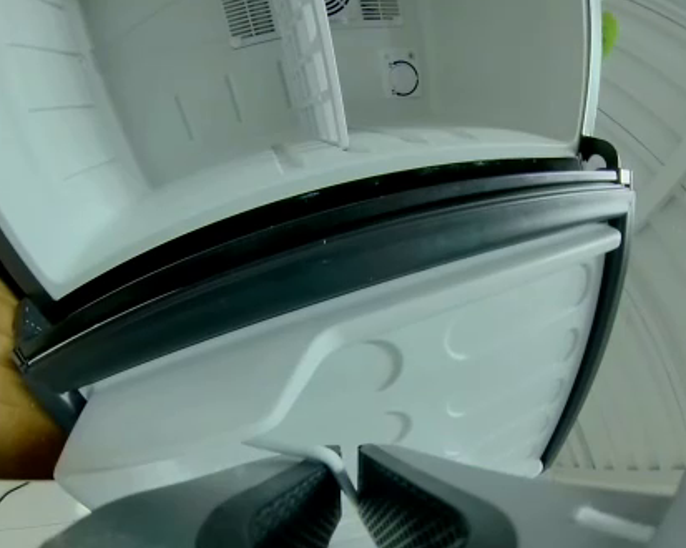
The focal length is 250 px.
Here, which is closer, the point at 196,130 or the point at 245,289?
the point at 245,289

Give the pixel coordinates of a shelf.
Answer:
(301, 19)

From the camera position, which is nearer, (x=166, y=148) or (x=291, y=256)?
(x=291, y=256)

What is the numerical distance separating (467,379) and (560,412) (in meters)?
0.203

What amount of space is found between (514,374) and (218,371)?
21.3 centimetres

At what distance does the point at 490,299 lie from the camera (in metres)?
0.142

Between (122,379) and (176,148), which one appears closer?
(122,379)

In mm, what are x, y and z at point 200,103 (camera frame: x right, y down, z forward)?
(-162, -203, 249)

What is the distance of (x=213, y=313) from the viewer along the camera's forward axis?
0.332 feet

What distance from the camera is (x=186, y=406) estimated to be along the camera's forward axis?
7.9cm

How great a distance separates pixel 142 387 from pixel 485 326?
19.9cm

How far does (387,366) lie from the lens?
0.139 m

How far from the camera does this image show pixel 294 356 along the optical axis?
9.0 cm

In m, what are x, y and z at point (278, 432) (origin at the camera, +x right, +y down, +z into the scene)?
(-0.043, 0.101, 0.138)

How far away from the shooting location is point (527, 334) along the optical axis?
0.524 ft

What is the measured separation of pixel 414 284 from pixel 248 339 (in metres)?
0.081

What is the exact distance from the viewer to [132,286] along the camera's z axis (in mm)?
93

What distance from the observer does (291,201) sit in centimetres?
13.6
